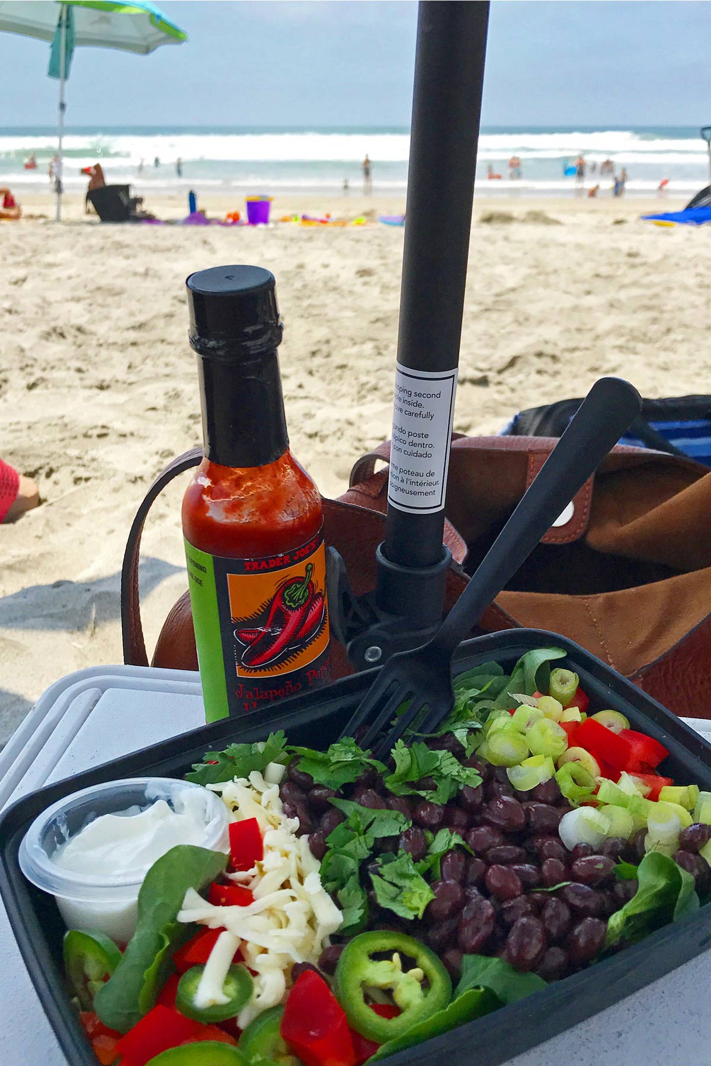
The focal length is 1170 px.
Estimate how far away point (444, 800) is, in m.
0.373
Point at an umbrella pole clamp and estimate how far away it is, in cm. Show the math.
Pixel: (385, 607)
Edges: (332, 629), (445, 582)
Apparent size = sqrt((445 - 332)**2 + (629 - 582)**2) = 122 px
Actual size ~ 4.3 cm
Distance from the camera = focal length * actual size / apparent size = 1170 * 4.3 / 122 = 41.2 cm
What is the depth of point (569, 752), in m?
0.393
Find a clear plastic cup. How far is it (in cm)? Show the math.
Pixel: (106, 888)
Edges: (42, 888), (207, 790)
Apparent size = sqrt((207 - 42)**2 + (888 - 790)**2) = 192 px
Actual size ~ 5.6 cm
Distance from the camera = focal length * actual size / apparent size = 1170 * 5.6 / 192 = 34.1 cm
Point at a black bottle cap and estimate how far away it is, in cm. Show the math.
Pixel: (233, 311)
Edges: (198, 271), (266, 351)
Apparent size = sqrt((266 - 198)**2 + (351 - 271)**2) = 105 px
Actual size ~ 3.1 cm
Distance from the camera = focal length * actual size / apparent size = 1170 * 3.1 / 105 = 34.5 cm
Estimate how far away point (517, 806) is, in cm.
36.7
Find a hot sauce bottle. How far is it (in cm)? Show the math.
Pixel: (249, 510)
Edges: (230, 266), (265, 708)
Apparent size = sqrt((265 - 230)**2 + (708 - 266)**2) = 443 px
Actual size ~ 14.7 cm
Distance from the camera = focal length * actual size / apparent size = 1170 * 14.7 / 443 = 38.8 cm
